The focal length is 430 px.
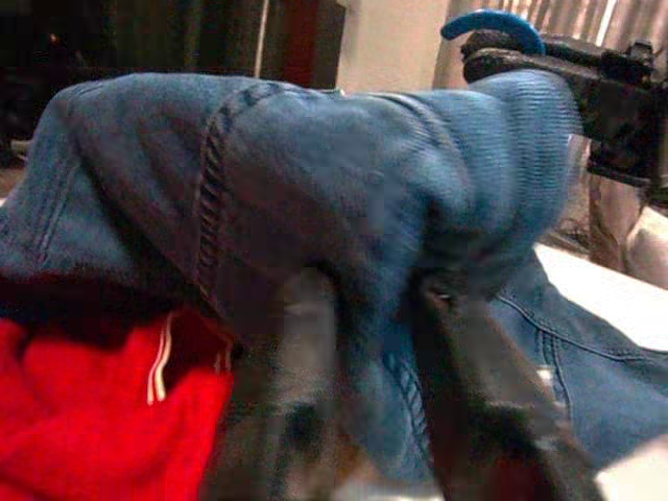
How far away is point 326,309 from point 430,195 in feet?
0.10

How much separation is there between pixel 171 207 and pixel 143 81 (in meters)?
0.06

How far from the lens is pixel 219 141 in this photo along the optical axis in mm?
125

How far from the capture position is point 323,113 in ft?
0.33

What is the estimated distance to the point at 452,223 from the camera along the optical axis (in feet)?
0.29

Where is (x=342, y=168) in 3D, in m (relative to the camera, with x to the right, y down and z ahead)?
(0.001, -0.017, 0.089)

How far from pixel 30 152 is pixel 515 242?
221 mm

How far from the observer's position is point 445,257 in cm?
9.4

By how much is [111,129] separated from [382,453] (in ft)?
0.53

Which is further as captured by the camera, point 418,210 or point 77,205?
point 77,205

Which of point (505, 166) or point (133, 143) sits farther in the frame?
point (133, 143)

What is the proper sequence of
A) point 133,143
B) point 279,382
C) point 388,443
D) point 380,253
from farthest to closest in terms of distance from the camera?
point 133,143
point 388,443
point 380,253
point 279,382

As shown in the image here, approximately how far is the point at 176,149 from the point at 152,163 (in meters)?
0.02

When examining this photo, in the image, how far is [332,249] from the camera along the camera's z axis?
0.09 m

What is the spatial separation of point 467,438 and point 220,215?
98 millimetres

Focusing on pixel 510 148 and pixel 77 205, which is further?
pixel 77 205

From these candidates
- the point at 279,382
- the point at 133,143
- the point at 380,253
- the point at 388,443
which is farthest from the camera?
the point at 133,143

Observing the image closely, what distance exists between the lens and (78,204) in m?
0.19

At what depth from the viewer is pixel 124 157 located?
0.17 m

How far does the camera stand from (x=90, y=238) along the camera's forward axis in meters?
0.19

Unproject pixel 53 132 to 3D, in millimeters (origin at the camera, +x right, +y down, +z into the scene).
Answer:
(-134, -56, 199)

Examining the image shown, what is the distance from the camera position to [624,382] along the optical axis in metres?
0.25

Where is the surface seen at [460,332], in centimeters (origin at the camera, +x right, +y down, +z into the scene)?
(2.0, 1.3, 7.0)
